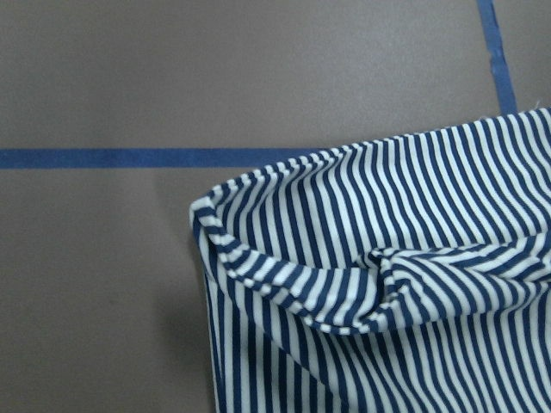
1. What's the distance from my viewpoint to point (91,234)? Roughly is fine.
Estimated at 180 mm.
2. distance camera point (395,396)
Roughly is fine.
164 mm or so.
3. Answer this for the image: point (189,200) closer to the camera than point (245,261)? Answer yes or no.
No.
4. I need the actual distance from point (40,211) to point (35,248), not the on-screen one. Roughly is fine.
Best guess: 17 mm.
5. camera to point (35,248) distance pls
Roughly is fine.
I'd say 177 mm.
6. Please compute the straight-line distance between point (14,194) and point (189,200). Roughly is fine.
I'd say 79 mm.
